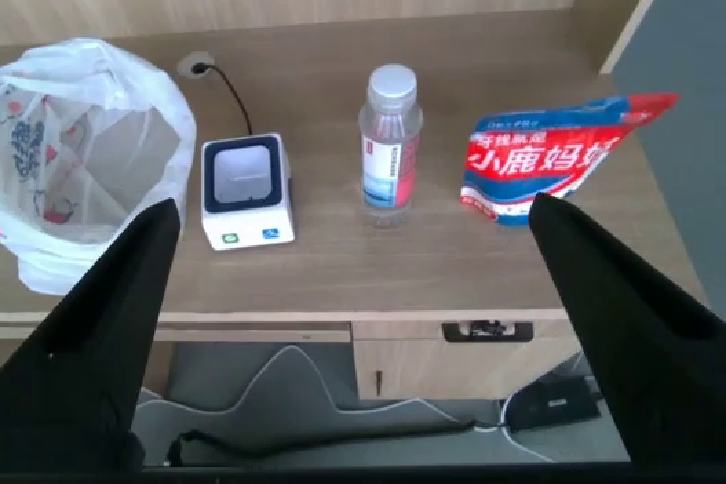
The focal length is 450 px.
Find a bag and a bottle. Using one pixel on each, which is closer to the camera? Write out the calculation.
Bag: at (65, 133), depth ≈ 60.6 cm
Bottle: at (390, 117), depth ≈ 36.8 cm
Compare the depths: 36.8 < 60.6
Closer: bottle
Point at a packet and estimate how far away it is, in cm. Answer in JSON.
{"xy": [536, 148], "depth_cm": 42.0}
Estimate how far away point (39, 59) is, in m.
0.548
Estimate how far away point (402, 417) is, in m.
1.124
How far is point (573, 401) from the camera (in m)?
1.105
